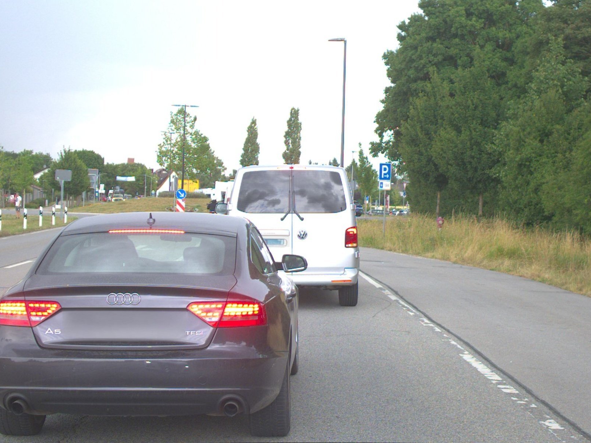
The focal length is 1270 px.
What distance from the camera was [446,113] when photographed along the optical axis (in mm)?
57290

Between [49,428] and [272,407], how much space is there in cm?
160

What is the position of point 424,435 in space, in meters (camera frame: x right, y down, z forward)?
(0.84, 1.37, 8.17)

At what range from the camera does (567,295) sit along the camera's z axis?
866 inches

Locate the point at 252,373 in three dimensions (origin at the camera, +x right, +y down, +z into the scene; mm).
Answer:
(-241, 839, 7022)

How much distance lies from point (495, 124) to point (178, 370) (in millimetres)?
45549

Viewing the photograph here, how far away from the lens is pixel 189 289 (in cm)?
706

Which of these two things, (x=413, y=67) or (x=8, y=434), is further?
(x=413, y=67)

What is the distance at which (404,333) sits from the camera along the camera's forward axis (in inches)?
561

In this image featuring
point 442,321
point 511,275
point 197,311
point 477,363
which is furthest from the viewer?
point 511,275

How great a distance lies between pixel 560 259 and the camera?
28.7 m

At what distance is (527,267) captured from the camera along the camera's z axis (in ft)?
98.7

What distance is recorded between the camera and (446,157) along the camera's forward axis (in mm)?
52636

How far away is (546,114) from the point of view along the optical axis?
139 ft

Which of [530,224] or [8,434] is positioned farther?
[530,224]

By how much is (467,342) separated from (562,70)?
1276 inches

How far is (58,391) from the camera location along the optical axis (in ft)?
23.1

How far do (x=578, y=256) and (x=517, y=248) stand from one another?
4.36 m

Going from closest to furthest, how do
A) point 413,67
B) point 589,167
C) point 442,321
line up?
point 442,321, point 589,167, point 413,67

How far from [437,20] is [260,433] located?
67.2 m

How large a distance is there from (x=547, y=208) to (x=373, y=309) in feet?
82.9

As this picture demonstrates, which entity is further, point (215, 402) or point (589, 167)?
point (589, 167)

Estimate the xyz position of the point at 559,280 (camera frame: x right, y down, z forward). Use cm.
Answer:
(554, 123, 2653)
